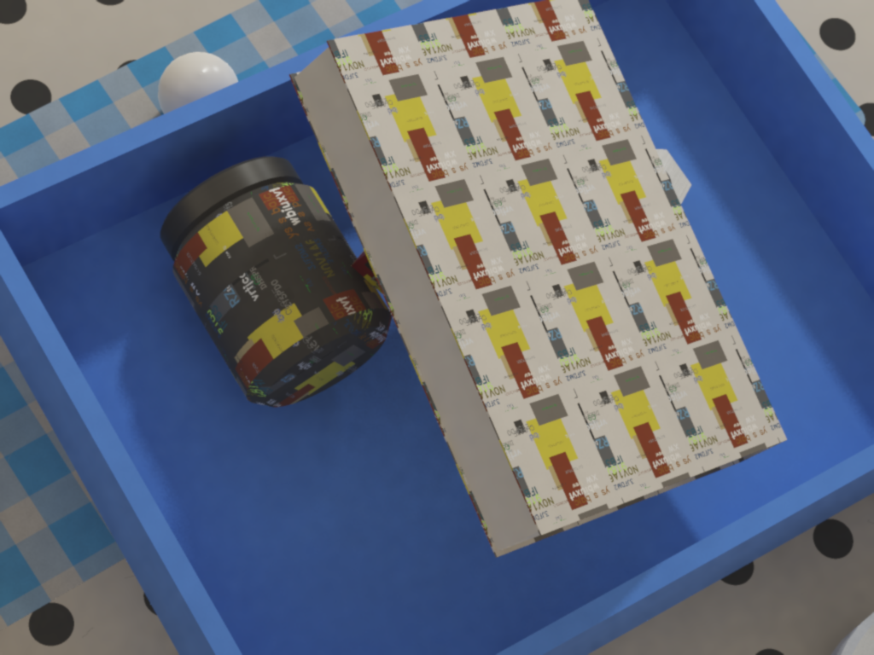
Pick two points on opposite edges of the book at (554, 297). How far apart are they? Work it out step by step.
Physical span: about 23.0 cm
Opposite edges: (436, 20), (642, 500)
Apparent span = sqrt((642 - 436)^2 + (500 - 20)^2) = 522 px
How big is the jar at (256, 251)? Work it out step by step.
Physical span: about 11.4 cm
Opposite edges: (211, 176), (335, 383)
Apparent span = sqrt((335 - 211)^2 + (383 - 176)^2) = 241 px
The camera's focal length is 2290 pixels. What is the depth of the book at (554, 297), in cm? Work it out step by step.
Depth = focal length * physical span / apparent span = 2290 * 23.0 / 522 = 100.9 cm
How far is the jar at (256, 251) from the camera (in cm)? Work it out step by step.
Depth = focal length * physical span / apparent span = 2290 * 11.4 / 241 = 108.3 cm
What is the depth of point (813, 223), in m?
1.163
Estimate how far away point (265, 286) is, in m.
1.021
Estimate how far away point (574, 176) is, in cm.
102.5
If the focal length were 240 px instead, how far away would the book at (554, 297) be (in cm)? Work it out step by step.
Depth = focal length * physical span / apparent span = 240 * 23.0 / 522 = 10.6 cm
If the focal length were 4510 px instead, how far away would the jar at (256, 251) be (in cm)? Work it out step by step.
Depth = focal length * physical span / apparent span = 4510 * 11.4 / 241 = 213.3 cm
